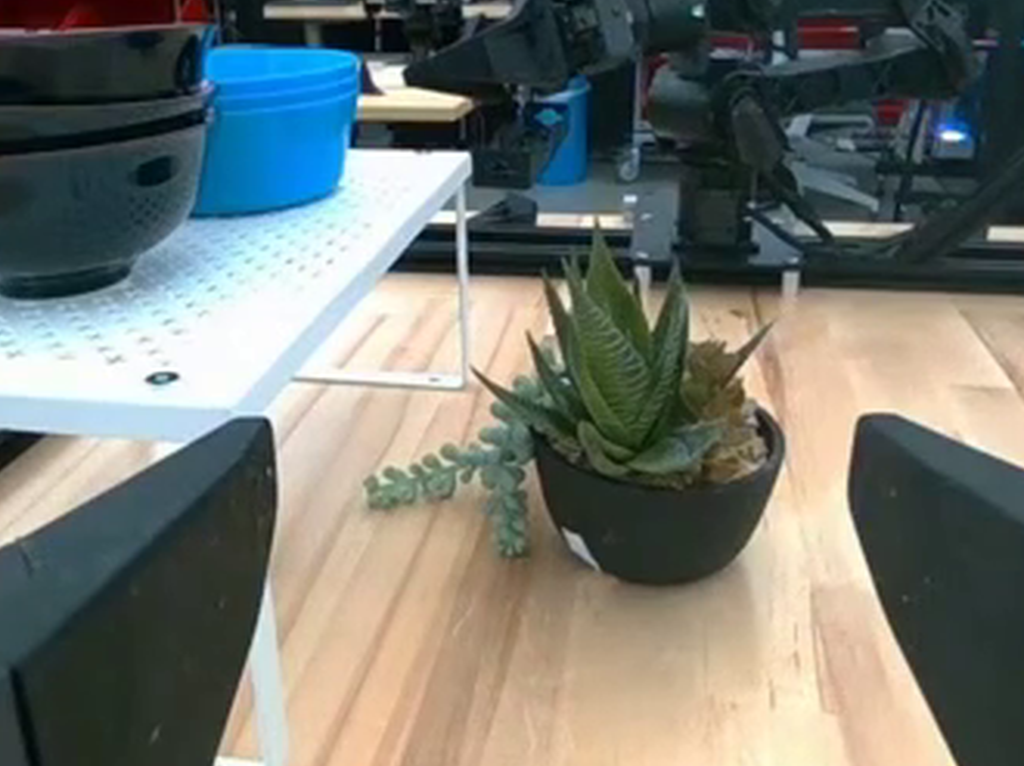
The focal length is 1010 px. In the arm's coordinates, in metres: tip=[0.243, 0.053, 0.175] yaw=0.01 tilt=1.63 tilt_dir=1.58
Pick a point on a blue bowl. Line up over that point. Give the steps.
Blue bowl: at (277, 147)
Spot straight below the gripper: below the image
Error right in the image ~ -0.103 m
Error up in the image ~ 0.344 m
Image right, in the arm's axes = (cos(yaw), sin(yaw)) = (cos(0.01), sin(0.01)) = (1.000, 0.010)
Image up, in the arm's axes = (-sin(yaw), cos(yaw)) = (-0.010, 1.000)
Move = error right * image right + error up * image up = -0.103 * (1.000, 0.010) + 0.344 * (-0.010, 1.000) = (-0.106, 0.343) m
New position = tip + move = (0.243, 0.053) + (-0.106, 0.343) = (0.137, 0.396) m
Length of the move = sqrt((-0.106)**2 + 0.343**2) = 0.359 m
Lined up before moving (within 0.02 m)? 0.359 >= 0.02, so no
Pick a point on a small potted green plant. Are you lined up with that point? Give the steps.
Small potted green plant: at (650, 441)
Spot straight below the gripper: below the image
Error right in the image ~ 0.049 m
Error up in the image ~ 0.248 m
Image right, in the arm's axes = (cos(yaw), sin(yaw)) = (cos(0.01), sin(0.01)) = (1.000, 0.010)
Image up, in the arm's axes = (-sin(yaw), cos(yaw)) = (-0.010, 1.000)
Move = error right * image right + error up * image up = 0.049 * (1.000, 0.010) + 0.248 * (-0.010, 1.000) = (0.047, 0.248) m
New position = tip + move = (0.243, 0.053) + (0.047, 0.248) = (0.290, 0.301) m
Length of the move = sqrt(0.047**2 + 0.248**2) = 0.252 m
Lined up (within 0.02 m)? 0.252 >= 0.02, so no
